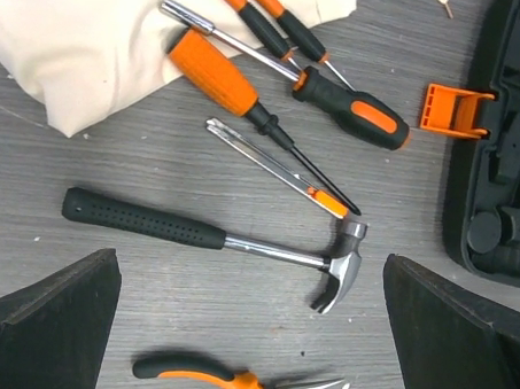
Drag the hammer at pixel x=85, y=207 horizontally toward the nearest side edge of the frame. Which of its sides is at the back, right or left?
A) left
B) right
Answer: B) right
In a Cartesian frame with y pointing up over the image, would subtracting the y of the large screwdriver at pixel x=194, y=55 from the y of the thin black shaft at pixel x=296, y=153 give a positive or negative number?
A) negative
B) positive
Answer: A) negative
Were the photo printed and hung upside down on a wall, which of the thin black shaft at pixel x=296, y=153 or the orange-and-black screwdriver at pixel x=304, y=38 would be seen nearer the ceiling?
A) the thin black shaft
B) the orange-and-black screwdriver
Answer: A) the thin black shaft
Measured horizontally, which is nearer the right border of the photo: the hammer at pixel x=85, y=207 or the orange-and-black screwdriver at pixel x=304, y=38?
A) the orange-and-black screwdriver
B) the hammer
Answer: A) the orange-and-black screwdriver
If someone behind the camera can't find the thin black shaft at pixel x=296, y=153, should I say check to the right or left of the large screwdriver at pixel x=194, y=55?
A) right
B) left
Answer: A) right
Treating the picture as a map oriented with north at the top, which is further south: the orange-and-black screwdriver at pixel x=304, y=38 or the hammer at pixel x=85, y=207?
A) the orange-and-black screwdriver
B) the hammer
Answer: B) the hammer
